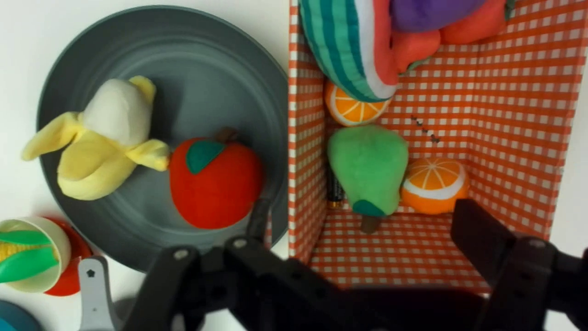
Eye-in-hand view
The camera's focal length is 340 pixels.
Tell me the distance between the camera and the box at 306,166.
Around 25.6 centimeters.
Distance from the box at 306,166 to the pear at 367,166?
Around 5.0 centimeters.
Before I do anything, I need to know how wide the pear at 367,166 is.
Around 6.2 centimeters.
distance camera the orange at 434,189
Around 27.6 centimeters.
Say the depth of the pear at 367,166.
Around 26.7 centimeters.
